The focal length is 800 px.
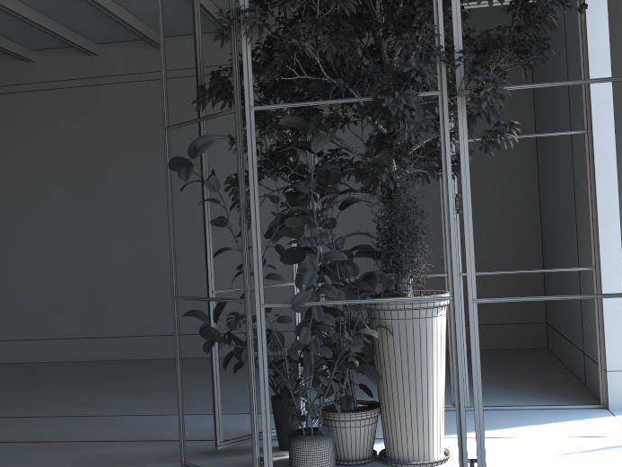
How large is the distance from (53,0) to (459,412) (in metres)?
6.86

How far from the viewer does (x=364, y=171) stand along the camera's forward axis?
467 cm

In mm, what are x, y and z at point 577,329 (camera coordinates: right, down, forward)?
(2558, 918, 7698)

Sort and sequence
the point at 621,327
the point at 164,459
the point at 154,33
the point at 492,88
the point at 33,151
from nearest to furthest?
the point at 492,88 → the point at 164,459 → the point at 621,327 → the point at 154,33 → the point at 33,151

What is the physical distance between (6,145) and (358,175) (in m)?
7.90

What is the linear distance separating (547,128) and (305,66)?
14.9ft

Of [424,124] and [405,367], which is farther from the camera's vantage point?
[405,367]

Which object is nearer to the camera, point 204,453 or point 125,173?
point 204,453

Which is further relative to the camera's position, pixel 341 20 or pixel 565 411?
pixel 565 411

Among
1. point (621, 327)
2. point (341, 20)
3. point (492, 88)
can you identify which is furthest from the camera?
point (621, 327)

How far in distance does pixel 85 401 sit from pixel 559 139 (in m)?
5.45

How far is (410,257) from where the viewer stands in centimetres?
527

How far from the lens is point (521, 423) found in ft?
20.2

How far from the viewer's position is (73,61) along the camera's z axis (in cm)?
1089

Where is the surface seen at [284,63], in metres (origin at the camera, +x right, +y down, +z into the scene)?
(-0.15, -0.96, 4.49)

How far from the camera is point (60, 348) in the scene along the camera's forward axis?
10918 millimetres

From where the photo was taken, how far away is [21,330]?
36.1ft

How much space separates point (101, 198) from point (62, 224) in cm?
68

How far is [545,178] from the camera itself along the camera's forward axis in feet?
30.6

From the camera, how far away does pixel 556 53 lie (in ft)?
26.2

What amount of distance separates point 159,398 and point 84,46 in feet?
16.6

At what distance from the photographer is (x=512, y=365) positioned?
8.80 metres

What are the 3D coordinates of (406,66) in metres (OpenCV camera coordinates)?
(0.52, -0.91, 4.35)
